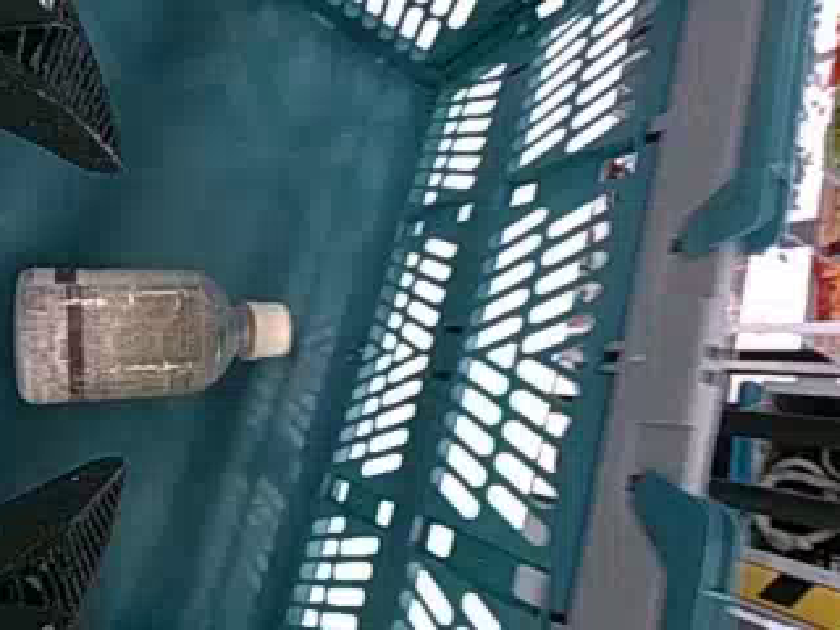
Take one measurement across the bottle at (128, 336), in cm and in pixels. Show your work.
Physical size ≈ 13.6 cm
Opposite edges: (17, 336), (290, 336)
Size in pixels = 290 − 17 = 273 px
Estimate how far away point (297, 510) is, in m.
0.362
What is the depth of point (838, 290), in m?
0.973
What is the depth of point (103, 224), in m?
0.316
